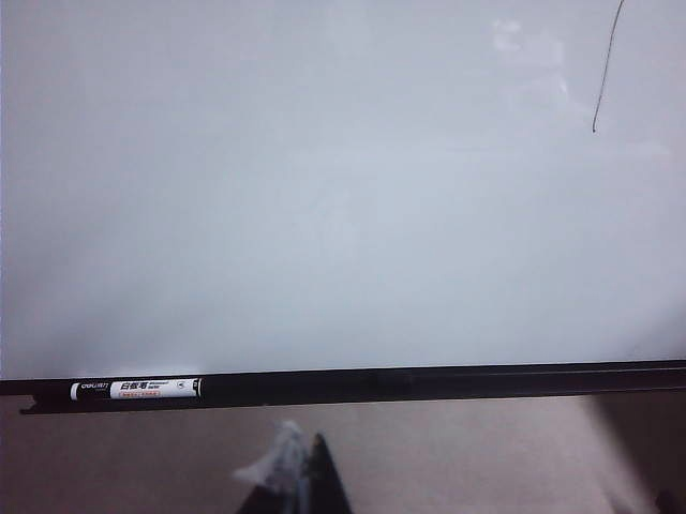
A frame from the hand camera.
Does the black ledge at (451,380) sit on the left-hand side of the gripper in this picture?
No.
How far forward, along the gripper's axis, is the black ledge at (451,380) from the tips of the jaws (mm)?
Approximately 282 mm.
